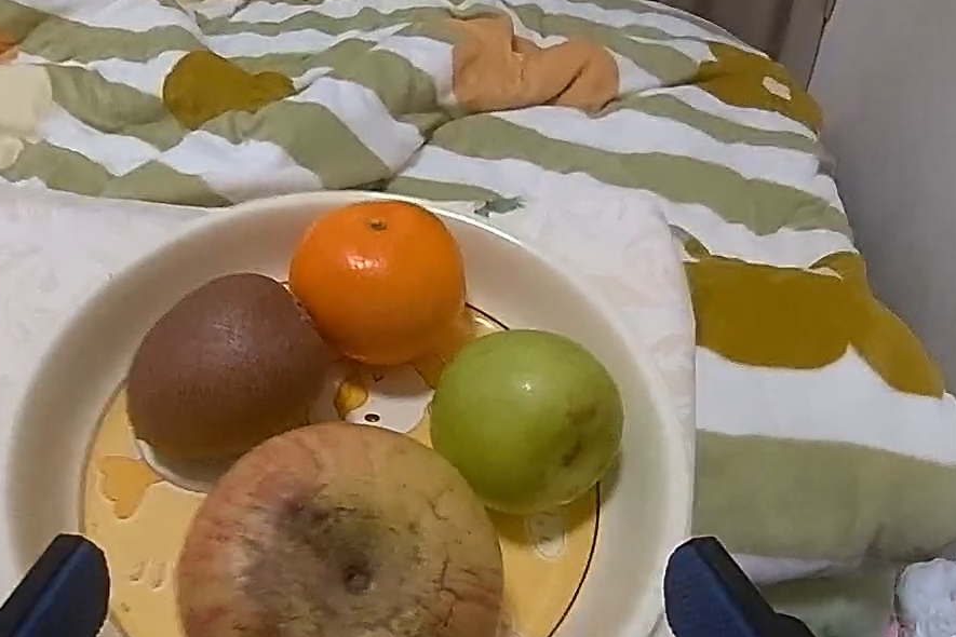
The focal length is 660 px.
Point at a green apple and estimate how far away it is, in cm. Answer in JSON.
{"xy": [526, 420], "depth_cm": 16.1}
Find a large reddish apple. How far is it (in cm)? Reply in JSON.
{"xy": [341, 580], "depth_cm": 11.9}
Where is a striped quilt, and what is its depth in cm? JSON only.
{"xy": [273, 106], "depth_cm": 56.4}
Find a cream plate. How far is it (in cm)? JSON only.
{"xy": [57, 398], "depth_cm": 19.2}
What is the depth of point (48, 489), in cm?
17.7
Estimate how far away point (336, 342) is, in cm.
20.8
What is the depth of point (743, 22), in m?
1.050
